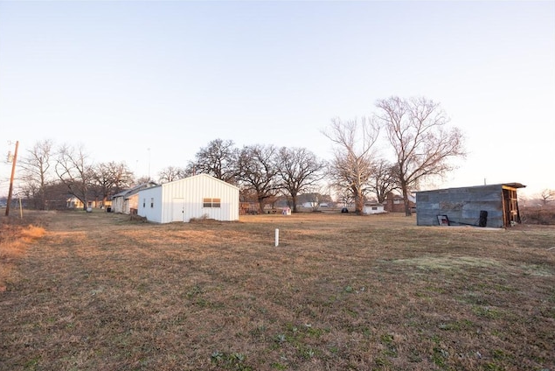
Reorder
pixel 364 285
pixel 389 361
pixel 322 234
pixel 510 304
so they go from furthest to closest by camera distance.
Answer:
pixel 322 234
pixel 364 285
pixel 510 304
pixel 389 361

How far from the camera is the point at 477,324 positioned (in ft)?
11.8

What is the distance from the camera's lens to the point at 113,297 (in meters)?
4.75

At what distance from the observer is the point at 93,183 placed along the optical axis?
52087mm

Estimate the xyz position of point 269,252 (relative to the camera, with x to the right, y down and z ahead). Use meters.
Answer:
(-0.26, 2.18, 8.99)

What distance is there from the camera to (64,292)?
5.01m

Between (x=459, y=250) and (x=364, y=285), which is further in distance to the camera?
(x=459, y=250)

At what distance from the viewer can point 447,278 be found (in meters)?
5.68

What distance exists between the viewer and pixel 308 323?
3717 mm

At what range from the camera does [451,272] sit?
6148 mm

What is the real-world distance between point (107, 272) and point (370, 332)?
19.3 ft

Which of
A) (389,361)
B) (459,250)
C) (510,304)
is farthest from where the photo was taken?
(459,250)

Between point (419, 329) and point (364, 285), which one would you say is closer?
point (419, 329)

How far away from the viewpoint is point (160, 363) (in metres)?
2.78

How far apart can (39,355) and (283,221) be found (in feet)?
70.4

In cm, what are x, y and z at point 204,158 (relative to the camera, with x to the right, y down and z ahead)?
(-1102, -396, 4155)

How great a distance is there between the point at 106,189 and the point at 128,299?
58.2 metres

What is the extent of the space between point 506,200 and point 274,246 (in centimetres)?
1531

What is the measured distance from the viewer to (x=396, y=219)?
28579 mm

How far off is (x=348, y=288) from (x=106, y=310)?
404cm

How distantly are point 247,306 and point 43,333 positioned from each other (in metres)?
2.59

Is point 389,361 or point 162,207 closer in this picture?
point 389,361

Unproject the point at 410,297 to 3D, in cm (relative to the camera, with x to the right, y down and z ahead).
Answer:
(221, 186, 463)
